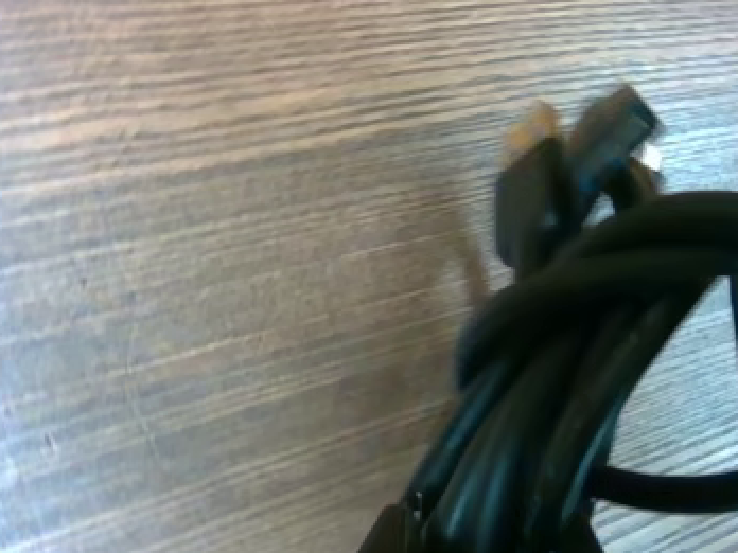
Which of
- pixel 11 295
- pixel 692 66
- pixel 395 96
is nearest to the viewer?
pixel 11 295

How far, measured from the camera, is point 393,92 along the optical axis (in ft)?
0.643

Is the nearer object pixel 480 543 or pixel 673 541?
pixel 480 543

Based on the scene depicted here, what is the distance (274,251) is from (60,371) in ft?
0.194

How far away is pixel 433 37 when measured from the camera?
19.8 centimetres

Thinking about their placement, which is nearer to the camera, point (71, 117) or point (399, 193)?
point (71, 117)

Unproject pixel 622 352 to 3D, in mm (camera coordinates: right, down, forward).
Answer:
(36, 11, 93)

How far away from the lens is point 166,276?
185 millimetres

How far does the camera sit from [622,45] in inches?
8.40

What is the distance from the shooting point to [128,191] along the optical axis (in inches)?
7.13

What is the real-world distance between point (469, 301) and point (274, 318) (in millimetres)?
57

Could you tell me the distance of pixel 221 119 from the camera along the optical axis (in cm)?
18.6

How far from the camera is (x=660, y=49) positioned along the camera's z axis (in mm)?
217

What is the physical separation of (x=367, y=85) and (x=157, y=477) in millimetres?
118

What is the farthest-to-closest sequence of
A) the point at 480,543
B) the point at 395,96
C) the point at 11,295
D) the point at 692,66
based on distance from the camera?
1. the point at 692,66
2. the point at 395,96
3. the point at 11,295
4. the point at 480,543

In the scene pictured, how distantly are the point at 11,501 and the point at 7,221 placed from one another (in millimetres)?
67

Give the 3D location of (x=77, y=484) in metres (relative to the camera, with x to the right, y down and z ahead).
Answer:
(-0.072, 0.052, 0.182)

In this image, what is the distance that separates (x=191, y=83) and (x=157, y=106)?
1.0 centimetres

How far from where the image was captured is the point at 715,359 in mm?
231

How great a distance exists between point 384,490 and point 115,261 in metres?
0.096

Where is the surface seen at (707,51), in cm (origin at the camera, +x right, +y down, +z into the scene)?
(11.5, -7.7, 22.2)

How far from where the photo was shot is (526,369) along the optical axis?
0.322 ft
